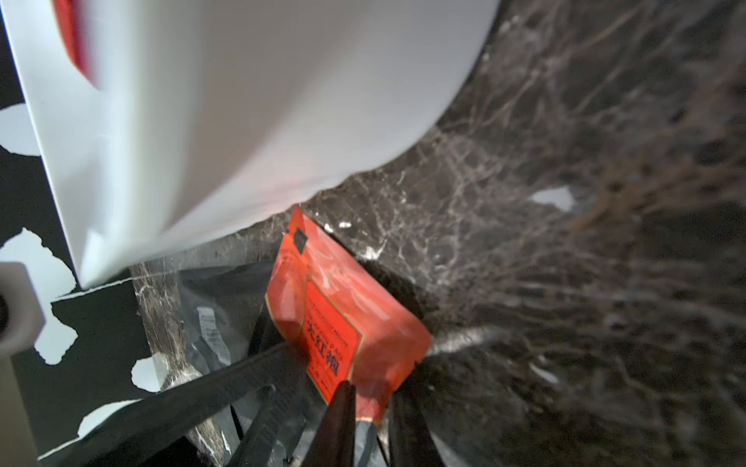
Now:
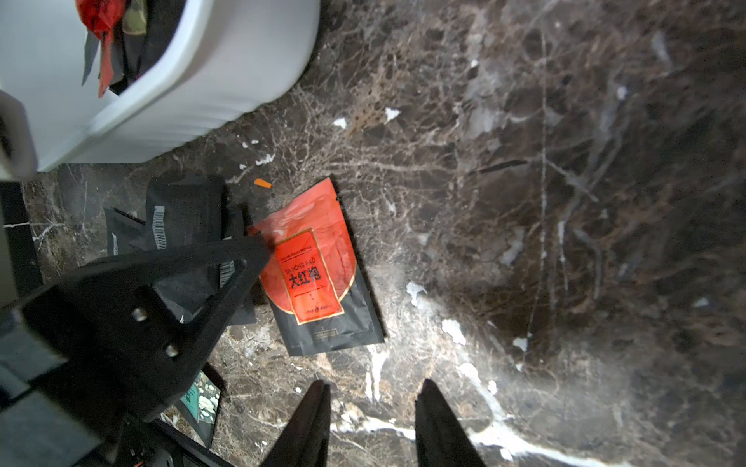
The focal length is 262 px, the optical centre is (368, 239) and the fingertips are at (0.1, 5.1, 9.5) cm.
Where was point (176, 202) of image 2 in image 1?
[227, 302]
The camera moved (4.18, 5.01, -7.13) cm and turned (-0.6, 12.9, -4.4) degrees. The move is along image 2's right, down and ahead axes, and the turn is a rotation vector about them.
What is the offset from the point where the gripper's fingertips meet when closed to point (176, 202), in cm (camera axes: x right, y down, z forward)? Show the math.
Match in image 1: (227, 302)
Lens distortion: small
Corrected for the turn = (227, 302) rotated by (0.6, -12.9, 4.4) degrees = (134, 294)
Disparity in y = 294 - 202 = 92 px
Pixels from centre = 294 - 239 = 55 px
Depth = (focal length · move down - pixels from centre · move ahead) / disparity = (262 · 5.01 - 55 · (-7.13)) / 92 = (1312.62 - (-392.15)) / 92 = 1704.77 / 92 = 18.5 cm
Right of the camera = (x - centre x) · depth / focal length = (176 - 368) · 18.5 / 262 = -13.6 cm
Down from the camera = (y - centre y) · depth / focal length = (202 - 239) · 18.5 / 262 = -2.6 cm
From the fingertips = (right, down, depth) - fingertips = (-13.6, -2.6, 18.5) - (0.1, 5.1, 9.5) = (-13.7, -7.7, 9.0) cm
Between the fingers? no
